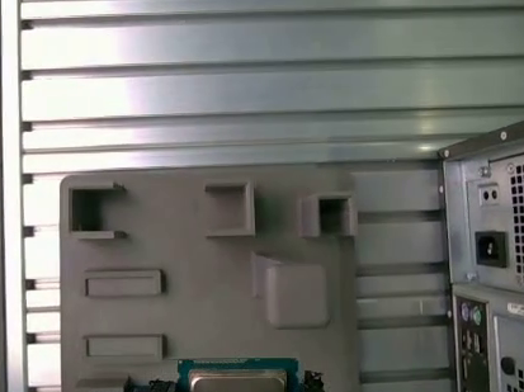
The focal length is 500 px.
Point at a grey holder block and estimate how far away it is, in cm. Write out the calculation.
Pixel: (329, 213)
Opposite edges: (299, 215), (357, 213)
Apparent size = sqrt((357 - 299)**2 + (215 - 213)**2) = 58 px
Actual size ~ 4.1 cm
Distance = focal length * actual size / apparent size = 500 * 4.1 / 58 = 35.3 cm
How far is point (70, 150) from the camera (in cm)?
38.1
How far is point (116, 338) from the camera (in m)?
0.358
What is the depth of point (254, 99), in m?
0.385
